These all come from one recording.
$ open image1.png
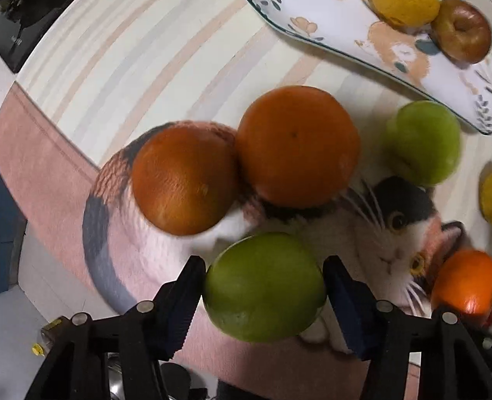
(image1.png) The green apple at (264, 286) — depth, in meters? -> about 0.089 m
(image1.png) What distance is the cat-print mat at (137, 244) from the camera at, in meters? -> about 0.146 m
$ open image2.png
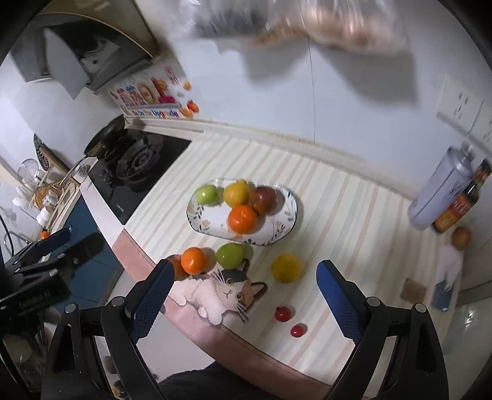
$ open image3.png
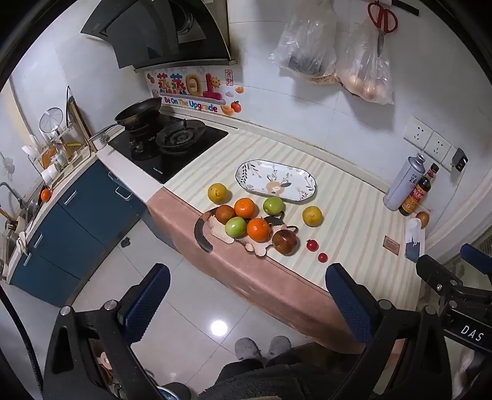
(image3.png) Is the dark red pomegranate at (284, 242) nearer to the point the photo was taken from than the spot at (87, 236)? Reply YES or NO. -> YES
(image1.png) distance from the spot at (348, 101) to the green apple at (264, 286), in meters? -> about 0.131 m
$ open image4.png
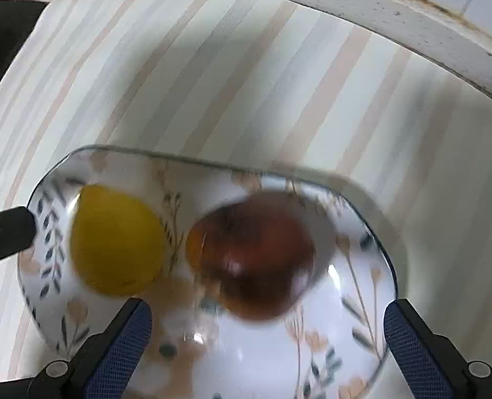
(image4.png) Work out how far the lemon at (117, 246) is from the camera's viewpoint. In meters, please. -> about 0.162 m
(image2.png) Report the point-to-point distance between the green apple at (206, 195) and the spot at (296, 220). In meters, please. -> about 0.220 m
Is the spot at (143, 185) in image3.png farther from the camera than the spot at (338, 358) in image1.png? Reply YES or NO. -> YES
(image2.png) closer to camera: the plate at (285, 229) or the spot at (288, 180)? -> the plate at (285, 229)
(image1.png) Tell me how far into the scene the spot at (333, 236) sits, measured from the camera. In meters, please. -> about 0.143 m
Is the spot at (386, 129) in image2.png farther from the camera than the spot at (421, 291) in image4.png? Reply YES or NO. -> YES
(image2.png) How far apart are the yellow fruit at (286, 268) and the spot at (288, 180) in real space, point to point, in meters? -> about 0.239 m
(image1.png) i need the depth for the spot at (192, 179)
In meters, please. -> about 0.094 m
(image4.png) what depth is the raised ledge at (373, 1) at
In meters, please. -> about 0.186 m
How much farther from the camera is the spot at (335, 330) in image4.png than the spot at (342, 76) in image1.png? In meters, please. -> 0.036 m
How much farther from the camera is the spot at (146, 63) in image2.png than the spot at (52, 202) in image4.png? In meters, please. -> 0.136 m
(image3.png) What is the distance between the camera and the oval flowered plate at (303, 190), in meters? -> about 0.618 m
